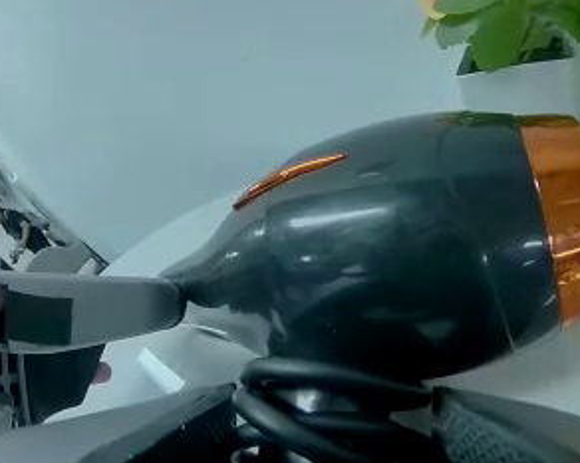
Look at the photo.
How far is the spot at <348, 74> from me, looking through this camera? about 0.232 m
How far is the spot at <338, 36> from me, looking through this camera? about 0.213 m
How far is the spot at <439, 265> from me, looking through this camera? about 0.067 m
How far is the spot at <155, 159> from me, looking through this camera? about 0.534 m
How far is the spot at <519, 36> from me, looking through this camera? about 0.092 m
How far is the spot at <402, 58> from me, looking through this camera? about 0.198 m
